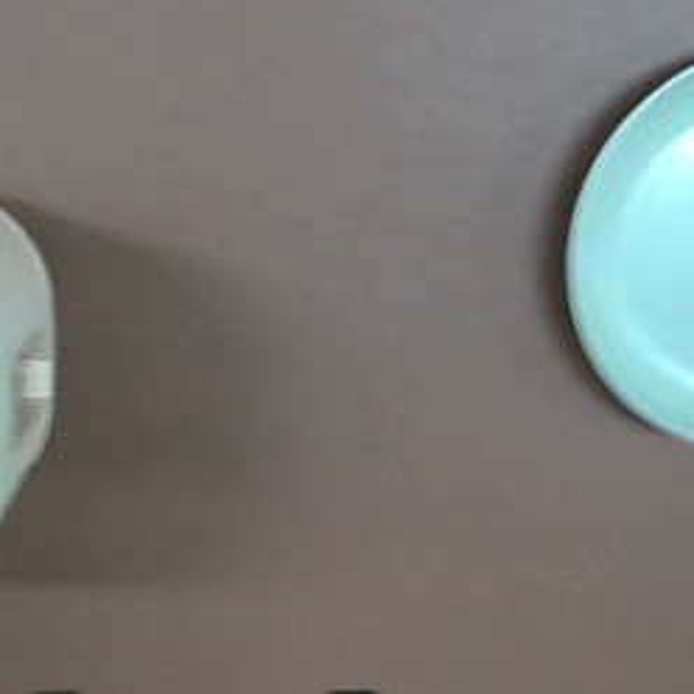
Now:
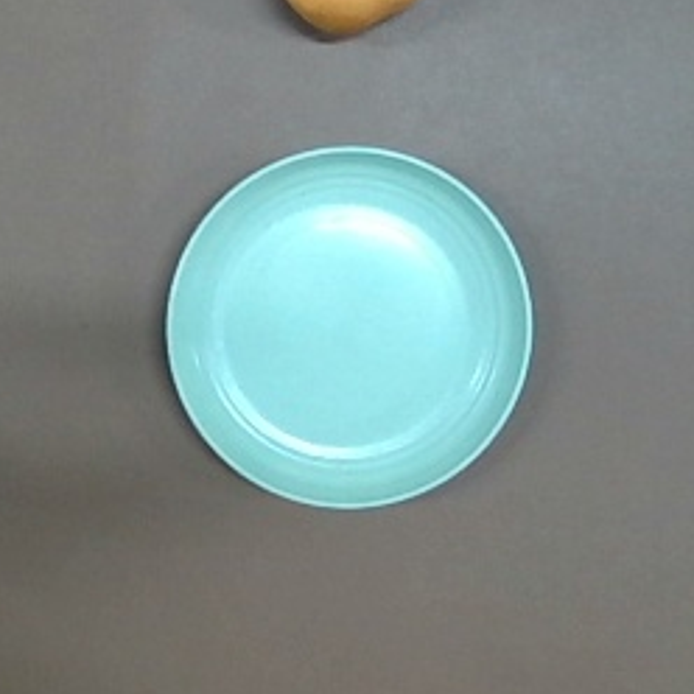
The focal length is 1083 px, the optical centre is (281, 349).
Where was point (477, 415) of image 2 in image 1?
out of view
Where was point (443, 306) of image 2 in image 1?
out of view
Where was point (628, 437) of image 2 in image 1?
out of view
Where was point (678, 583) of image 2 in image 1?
out of view
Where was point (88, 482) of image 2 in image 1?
[436, 396]
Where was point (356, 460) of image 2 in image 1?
out of view
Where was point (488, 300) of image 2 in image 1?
out of view
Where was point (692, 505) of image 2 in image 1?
out of view
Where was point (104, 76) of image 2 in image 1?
out of view
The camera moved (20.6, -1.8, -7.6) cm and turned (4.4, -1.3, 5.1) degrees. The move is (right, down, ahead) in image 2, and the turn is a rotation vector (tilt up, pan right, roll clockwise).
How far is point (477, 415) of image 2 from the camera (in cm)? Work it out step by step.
In image 1: out of view, so can't triangulate
Depth ≈ 59.6 cm
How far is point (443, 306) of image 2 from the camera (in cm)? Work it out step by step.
In image 1: out of view, so can't triangulate
Depth ≈ 59.5 cm
